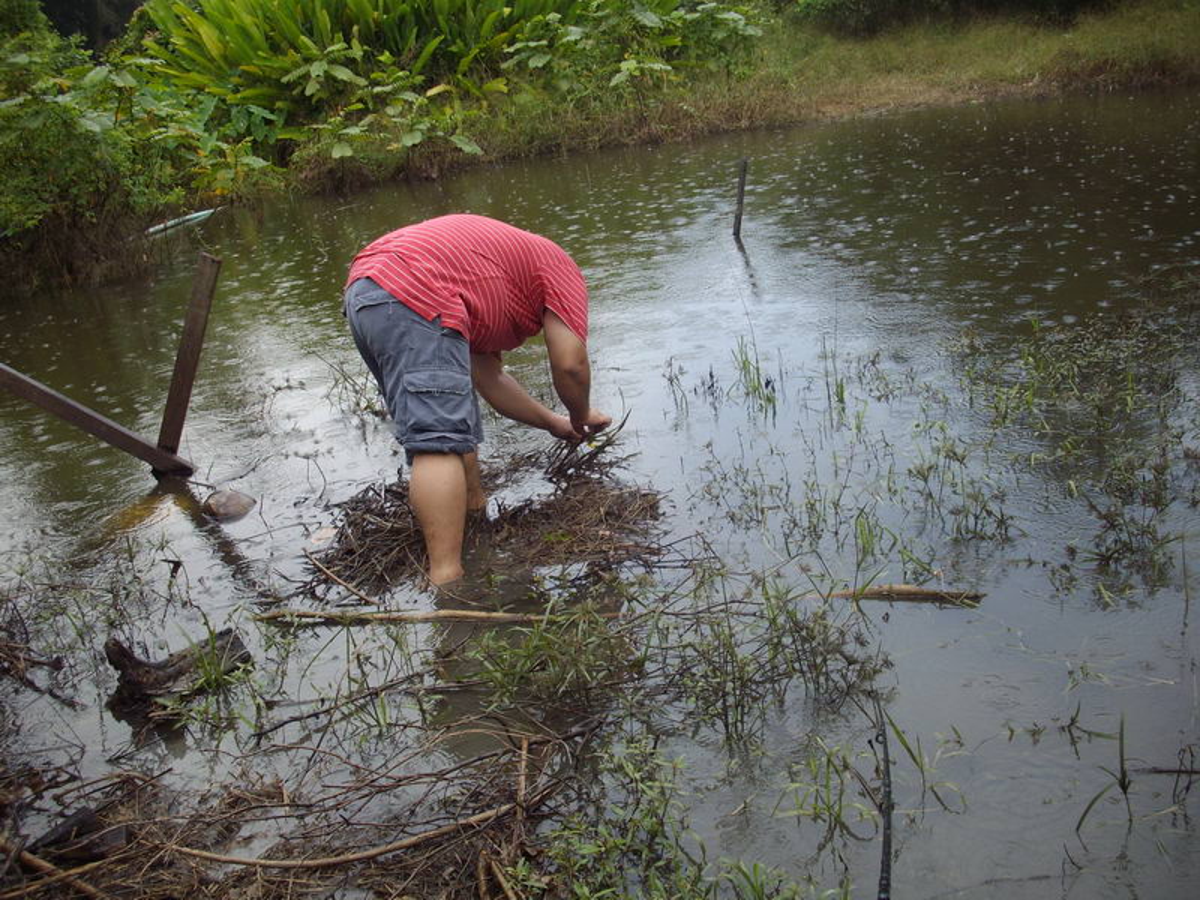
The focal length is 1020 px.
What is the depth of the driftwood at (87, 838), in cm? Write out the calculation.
Edge pixels: (28, 849), (133, 834)
True size ≈ 25.8 cm
Apparent size = sqrt((133 - 28)^2 + (849 - 834)^2) = 106 px
Depth = focal length * true size / apparent size = 1020 * 25.8 / 106 = 248.3 cm
